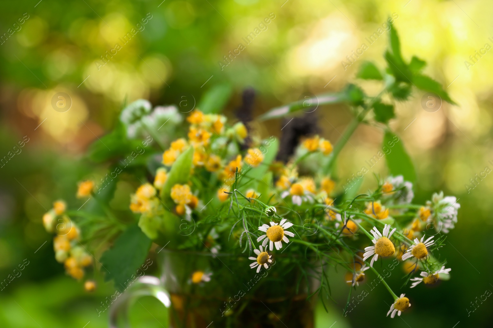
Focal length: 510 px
The camera sees the spot at pixel (268, 276) at a depth of 284 millimeters.
Seen from the camera, the yellow flower cluster at (66, 240) lies at a depth of 308 millimeters.
The camera is separated from the green leaf at (318, 100) by 326 millimeters.
The depth at the white flower at (444, 211) is 265 millimeters.
